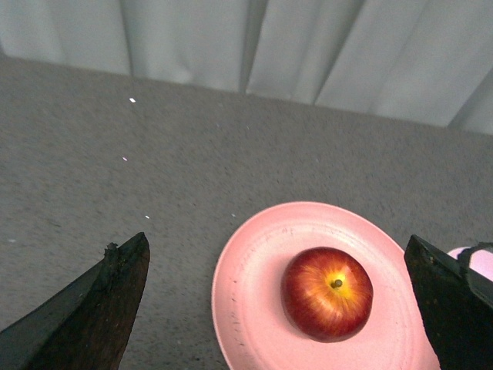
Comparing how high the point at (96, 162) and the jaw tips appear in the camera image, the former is higher.
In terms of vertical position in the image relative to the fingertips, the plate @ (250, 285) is further down.
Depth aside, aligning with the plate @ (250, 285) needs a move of 5 mm left and 177 mm down.
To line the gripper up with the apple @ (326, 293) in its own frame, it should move 55 mm right and 131 mm down.
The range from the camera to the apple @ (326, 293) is 250 mm.
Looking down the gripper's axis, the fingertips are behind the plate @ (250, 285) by 146 mm.
